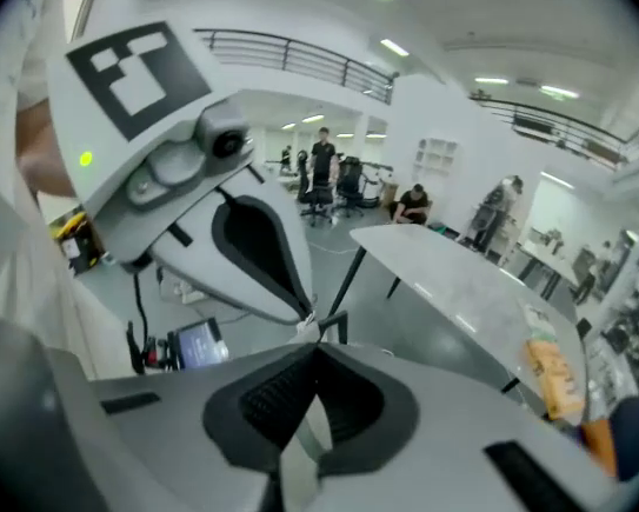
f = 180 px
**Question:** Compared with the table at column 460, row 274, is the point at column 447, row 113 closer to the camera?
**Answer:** No.

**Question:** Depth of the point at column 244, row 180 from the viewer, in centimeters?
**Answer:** The point at column 244, row 180 sits about 11 centimeters away.

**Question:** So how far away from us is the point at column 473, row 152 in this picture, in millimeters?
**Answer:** It's roughly 2468 millimeters from the lens.

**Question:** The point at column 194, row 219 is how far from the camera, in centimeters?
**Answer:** About 9 centimeters.

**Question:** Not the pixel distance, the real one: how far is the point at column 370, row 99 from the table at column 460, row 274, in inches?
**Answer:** Straight line: 181 inches.

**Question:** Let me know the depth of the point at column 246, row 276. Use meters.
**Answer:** 0.11 meters from the camera.

